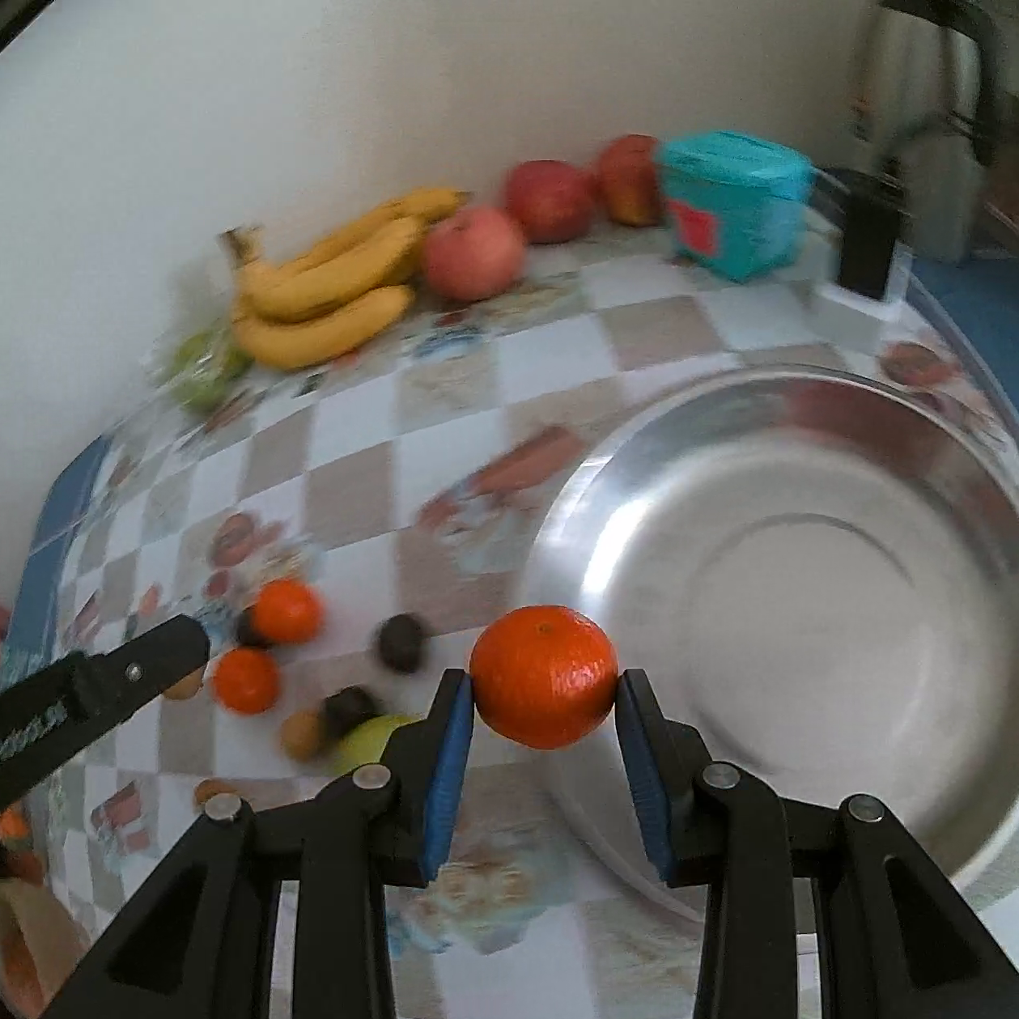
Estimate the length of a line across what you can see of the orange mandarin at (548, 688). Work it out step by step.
Physical span ~ 3.7 cm
Endpoints: (530, 606), (562, 748)
Apparent span = sqrt((562 - 530)**2 + (748 - 606)**2) = 146 px
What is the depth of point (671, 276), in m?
0.28
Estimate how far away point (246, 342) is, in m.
0.33
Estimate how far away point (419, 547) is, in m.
0.24
